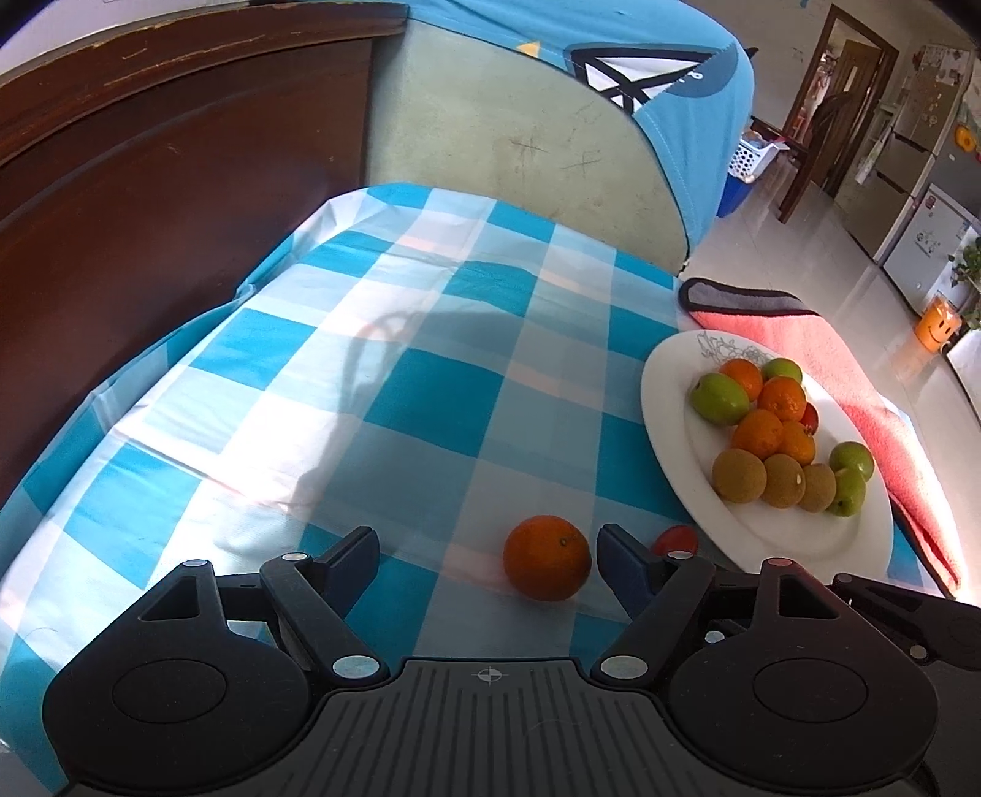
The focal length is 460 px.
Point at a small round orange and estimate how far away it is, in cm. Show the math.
Pixel: (546, 555)
Edges: (516, 589), (576, 529)
Size in the image = √((576 − 516)² + (589 − 529)²) = 85 px
Real size ≈ 3.1 cm
Depth = focal length × real size ÷ size in the image = 460 × 3.1 ÷ 85 = 16.8 cm
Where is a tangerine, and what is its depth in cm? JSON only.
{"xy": [782, 394], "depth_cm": 24.1}
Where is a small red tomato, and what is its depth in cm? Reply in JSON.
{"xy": [679, 537], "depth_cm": 18.4}
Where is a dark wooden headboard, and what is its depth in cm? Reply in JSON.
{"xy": [165, 151], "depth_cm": 14.8}
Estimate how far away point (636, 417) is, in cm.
24.8
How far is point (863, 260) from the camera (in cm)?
196.3
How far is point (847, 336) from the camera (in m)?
1.177
